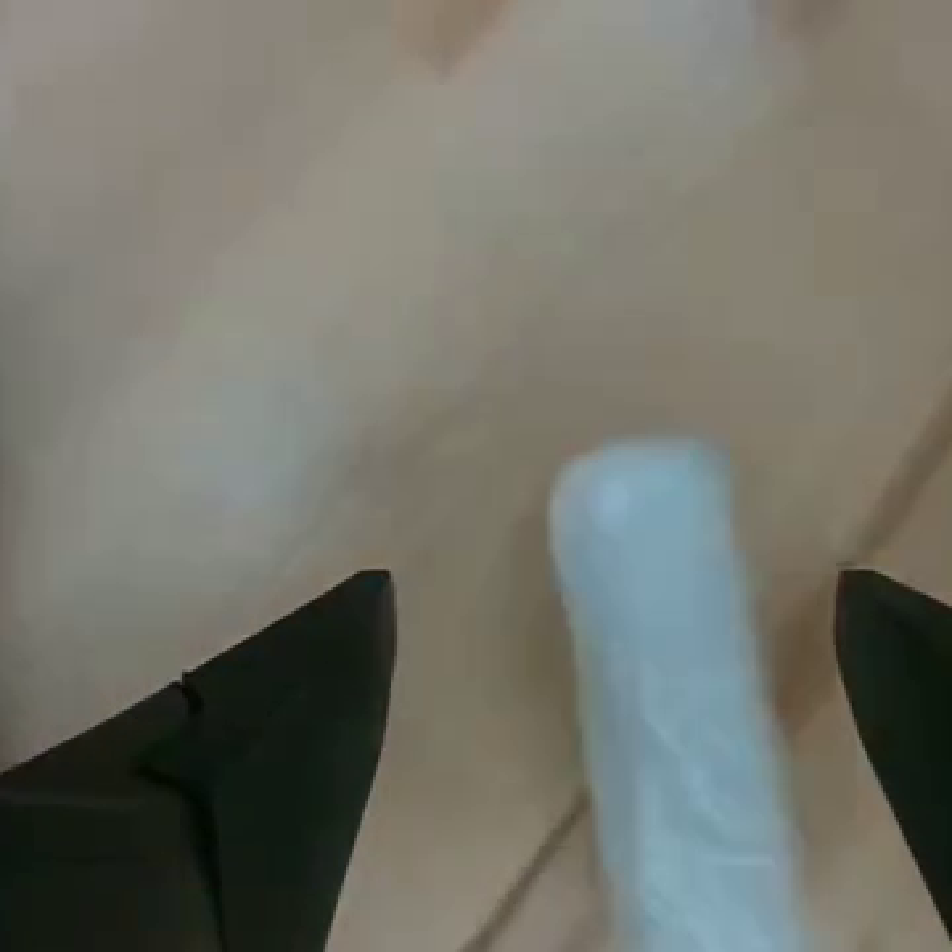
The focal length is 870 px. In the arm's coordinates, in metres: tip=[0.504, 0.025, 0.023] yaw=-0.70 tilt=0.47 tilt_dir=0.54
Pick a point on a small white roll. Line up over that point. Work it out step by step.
Small white roll: at (680, 731)
Going straight down, the gripper lands at: (599, 606)
Offset right in the picture ≈ 0.013 m
Offset up in the picture ≈ -0.020 m
Picture right, in the arm's axes = (cos(yaw), sin(yaw)) = (cos(-0.70), sin(-0.70)) = (0.765, -0.644)
Picture up, in the arm's axes = (-sin(yaw), cos(yaw)) = (0.644, 0.765)
Move = offset right × picture right + offset up × picture up = 0.013 × (0.765, -0.644) + (-0.020) × (0.644, 0.765) = (-0.003, -0.024) m
Goal = tip + move = (0.504, 0.025) + (-0.003, -0.024) = (0.501, 0.001) m
Distance to move = √((-0.003)² + (-0.024)²) = 0.024 m
Lined up already (within 0.02 m)? 0.024 ≥ 0.02, so no
